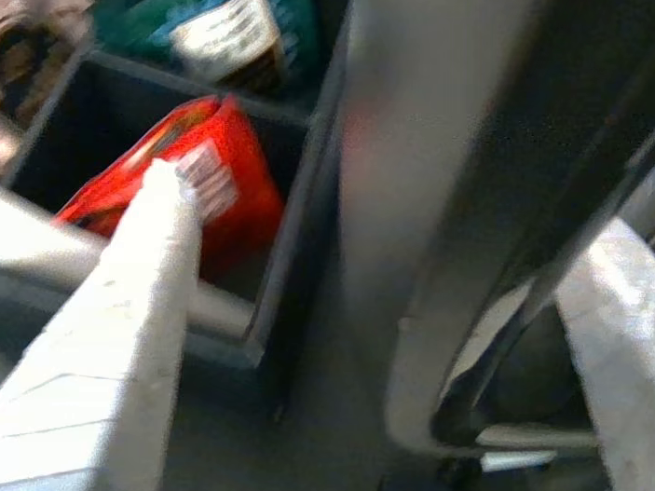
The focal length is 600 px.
- What's the camera's distance to the spot at x=244, y=253? Give it in centimetres.
- The spot at x=244, y=253 sits 22.6cm from the camera.
- Now determine: the spot at x=59, y=195 or the spot at x=207, y=272, which is farther from the camera?
- Ranking the spot at x=59, y=195 and the spot at x=207, y=272 by depth, the farther comes out as the spot at x=207, y=272.
- Which has the larger distance to the camera, the spot at x=305, y=67 or the spot at x=97, y=192?
- As for the spot at x=305, y=67 and the spot at x=97, y=192, the farther away is the spot at x=305, y=67.
- The spot at x=45, y=140 is how far from the camera? Give it in centimetres.
- From where the picture was taken, the spot at x=45, y=140 is about 17.6cm away.
- depth of the spot at x=135, y=63
Give it in centimetres.
- Measured from the camera, the spot at x=135, y=63 is 19.4cm away.
- Estimate the true distance between the spot at x=244, y=253 and the spot at x=45, y=140. Give it in centimetres.
- The distance of the spot at x=244, y=253 from the spot at x=45, y=140 is about 8.0cm.
